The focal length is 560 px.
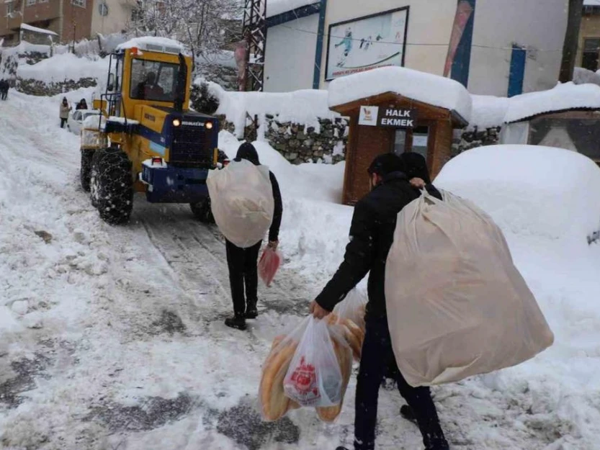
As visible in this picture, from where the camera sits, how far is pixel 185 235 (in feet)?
28.1

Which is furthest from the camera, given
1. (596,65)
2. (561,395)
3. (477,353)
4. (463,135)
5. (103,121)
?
(596,65)

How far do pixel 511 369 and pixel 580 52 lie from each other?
102 feet

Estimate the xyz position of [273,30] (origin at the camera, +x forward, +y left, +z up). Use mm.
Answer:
(22881, 1103, 7975)

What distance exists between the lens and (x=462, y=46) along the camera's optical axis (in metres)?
16.4

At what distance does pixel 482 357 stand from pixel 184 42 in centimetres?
2609

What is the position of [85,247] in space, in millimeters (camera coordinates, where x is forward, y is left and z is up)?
(7025, 2756, -287)

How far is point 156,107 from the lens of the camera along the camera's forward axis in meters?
9.18

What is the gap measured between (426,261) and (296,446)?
1.43 metres

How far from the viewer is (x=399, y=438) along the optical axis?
3452 mm

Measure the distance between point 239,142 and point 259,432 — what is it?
12083 millimetres

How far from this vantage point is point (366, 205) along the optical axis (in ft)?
9.47

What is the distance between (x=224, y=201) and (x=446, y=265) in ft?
8.78

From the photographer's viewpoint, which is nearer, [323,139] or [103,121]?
[103,121]

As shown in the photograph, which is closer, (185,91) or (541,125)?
(185,91)

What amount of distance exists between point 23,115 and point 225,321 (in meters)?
22.3

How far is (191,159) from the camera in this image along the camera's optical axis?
8.54m

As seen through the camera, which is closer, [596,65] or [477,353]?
[477,353]

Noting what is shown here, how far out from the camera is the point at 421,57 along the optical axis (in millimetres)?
17090

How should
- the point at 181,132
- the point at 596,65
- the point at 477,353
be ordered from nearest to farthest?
1. the point at 477,353
2. the point at 181,132
3. the point at 596,65

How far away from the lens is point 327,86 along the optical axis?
20.0 meters

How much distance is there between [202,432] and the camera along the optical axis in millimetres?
3328

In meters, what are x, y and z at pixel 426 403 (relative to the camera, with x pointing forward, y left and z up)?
(2.99, -0.67, -0.94)
